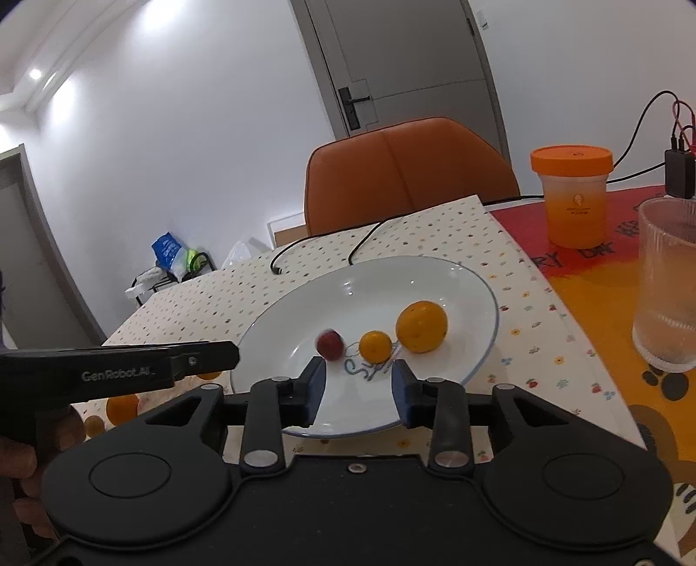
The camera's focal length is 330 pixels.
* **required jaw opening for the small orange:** 25 mm
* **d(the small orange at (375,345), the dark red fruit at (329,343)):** 42 mm
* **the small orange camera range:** 233 mm
